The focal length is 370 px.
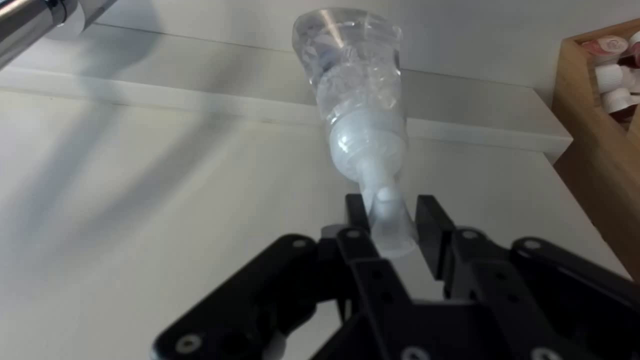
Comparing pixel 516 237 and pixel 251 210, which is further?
pixel 516 237

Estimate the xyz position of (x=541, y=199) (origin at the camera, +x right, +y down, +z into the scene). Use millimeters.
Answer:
(199, 17, 335)

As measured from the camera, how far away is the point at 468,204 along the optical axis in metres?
0.314

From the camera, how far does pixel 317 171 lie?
1.032ft

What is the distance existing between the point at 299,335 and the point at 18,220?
19.5 centimetres

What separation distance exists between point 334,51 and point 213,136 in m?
0.143

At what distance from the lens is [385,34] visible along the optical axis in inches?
10.22

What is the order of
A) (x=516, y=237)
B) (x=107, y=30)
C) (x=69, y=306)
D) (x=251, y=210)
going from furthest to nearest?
(x=107, y=30), (x=516, y=237), (x=251, y=210), (x=69, y=306)

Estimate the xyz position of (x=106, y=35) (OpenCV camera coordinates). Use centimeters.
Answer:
(-22.0, -14.8, 37.3)

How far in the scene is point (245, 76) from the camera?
365mm

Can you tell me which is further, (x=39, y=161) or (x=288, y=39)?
(x=288, y=39)

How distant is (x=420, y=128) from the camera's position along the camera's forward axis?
37.0 centimetres

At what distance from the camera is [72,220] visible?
0.796 feet

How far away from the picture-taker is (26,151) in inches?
10.97

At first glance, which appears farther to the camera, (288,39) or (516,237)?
(288,39)

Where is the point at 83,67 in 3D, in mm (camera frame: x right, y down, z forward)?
(-213, -102, 327)

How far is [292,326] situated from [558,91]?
1.503ft

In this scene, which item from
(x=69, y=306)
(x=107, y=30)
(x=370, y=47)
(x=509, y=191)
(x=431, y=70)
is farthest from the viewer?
(x=431, y=70)

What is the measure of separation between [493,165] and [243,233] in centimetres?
25.3

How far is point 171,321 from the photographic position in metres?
0.205

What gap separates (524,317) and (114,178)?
279 mm

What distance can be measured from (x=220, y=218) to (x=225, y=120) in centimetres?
11.8

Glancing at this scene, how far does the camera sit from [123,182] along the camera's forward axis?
0.272 m
